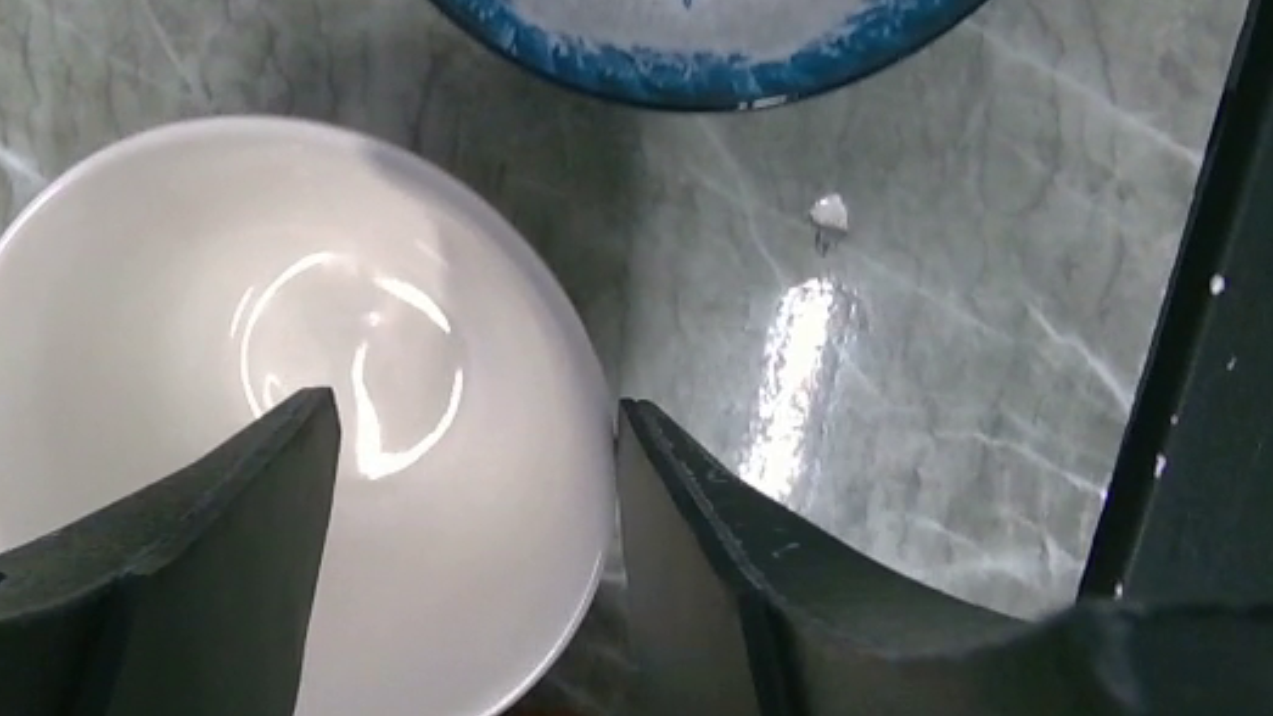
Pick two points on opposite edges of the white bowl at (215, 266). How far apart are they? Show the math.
Physical size ≈ 11.5 cm
Edge pixels: (15, 223), (580, 618)
Apparent size = √((580 - 15)² + (618 - 223)²) = 689 px
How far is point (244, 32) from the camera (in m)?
0.208
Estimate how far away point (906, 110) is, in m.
0.197
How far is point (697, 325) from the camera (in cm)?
21.2
